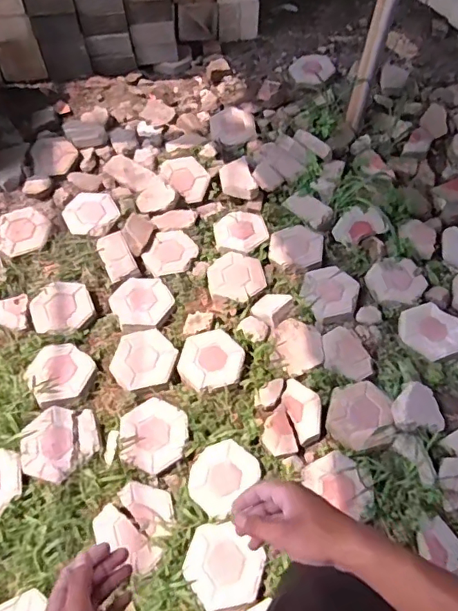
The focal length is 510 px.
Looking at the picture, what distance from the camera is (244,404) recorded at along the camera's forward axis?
1.602 metres

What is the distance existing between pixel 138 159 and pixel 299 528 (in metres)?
1.841

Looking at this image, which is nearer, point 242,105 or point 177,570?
point 177,570

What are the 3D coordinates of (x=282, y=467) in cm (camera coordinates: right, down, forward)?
(15.8, 47.4, 152.2)

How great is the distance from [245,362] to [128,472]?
1.567ft

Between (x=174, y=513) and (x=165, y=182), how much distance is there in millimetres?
1217

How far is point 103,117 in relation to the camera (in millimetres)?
2195

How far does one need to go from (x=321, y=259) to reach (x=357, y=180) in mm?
368

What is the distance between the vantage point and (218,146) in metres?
2.126

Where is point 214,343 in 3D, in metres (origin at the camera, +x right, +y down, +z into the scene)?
(-0.046, 0.122, 1.667)

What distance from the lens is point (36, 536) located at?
1.391m

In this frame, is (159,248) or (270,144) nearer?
(159,248)

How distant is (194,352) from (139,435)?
1.004 ft

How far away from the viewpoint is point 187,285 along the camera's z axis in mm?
1815

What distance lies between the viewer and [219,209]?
2.019 m

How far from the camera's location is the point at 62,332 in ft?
5.532

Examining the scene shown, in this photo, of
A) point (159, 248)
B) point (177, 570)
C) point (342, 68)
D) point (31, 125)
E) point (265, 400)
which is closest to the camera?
point (177, 570)

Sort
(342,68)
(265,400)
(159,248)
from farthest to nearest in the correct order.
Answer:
(342,68)
(159,248)
(265,400)

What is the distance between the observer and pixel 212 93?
2.365 meters

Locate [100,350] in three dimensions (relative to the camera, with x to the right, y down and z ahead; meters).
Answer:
(-0.431, 0.149, 1.713)

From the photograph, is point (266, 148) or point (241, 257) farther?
point (266, 148)

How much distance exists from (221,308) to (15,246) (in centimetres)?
78.7

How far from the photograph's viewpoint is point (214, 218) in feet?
6.519
